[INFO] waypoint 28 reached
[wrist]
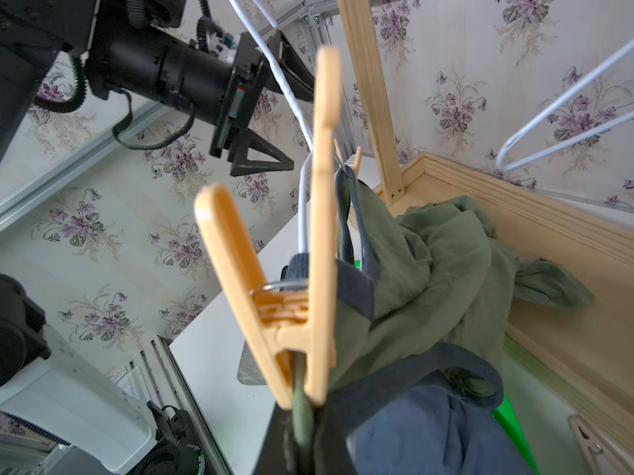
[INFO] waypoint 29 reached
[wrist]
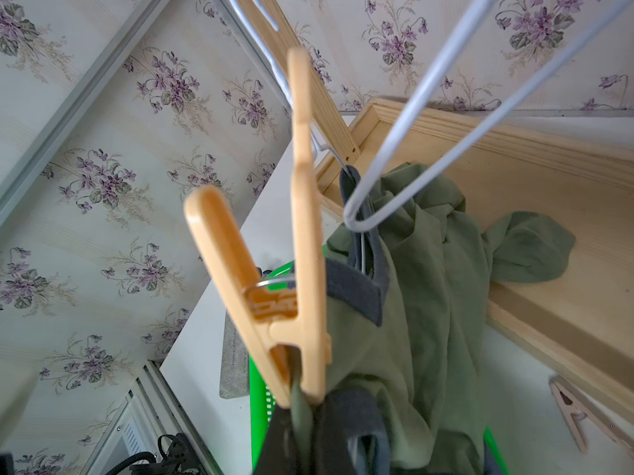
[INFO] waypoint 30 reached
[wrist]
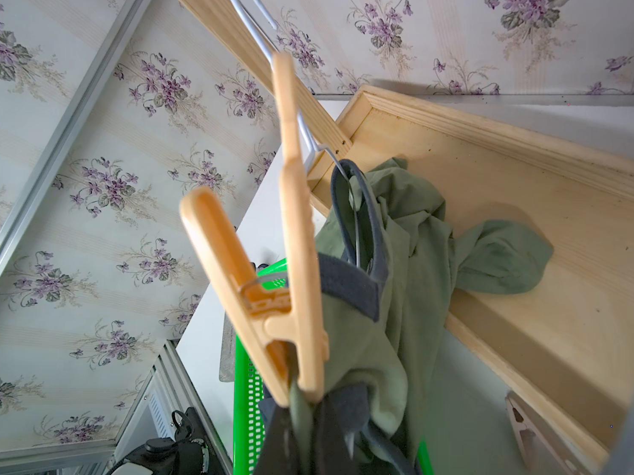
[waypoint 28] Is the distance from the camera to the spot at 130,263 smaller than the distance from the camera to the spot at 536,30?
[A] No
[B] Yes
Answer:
[A] No
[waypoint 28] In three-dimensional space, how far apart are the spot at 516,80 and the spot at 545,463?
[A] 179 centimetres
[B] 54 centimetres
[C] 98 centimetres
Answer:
[B] 54 centimetres
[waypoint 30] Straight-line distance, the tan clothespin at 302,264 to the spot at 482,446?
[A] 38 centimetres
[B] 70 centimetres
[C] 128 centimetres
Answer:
[A] 38 centimetres
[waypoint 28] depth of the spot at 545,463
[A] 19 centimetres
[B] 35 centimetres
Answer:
[B] 35 centimetres
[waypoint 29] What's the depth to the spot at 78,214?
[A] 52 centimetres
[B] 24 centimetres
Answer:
[A] 52 centimetres
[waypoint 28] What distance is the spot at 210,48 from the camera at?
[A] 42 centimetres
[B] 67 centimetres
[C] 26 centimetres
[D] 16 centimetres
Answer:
[C] 26 centimetres
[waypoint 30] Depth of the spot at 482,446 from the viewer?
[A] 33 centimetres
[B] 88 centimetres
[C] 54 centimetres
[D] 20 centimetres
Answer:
[A] 33 centimetres
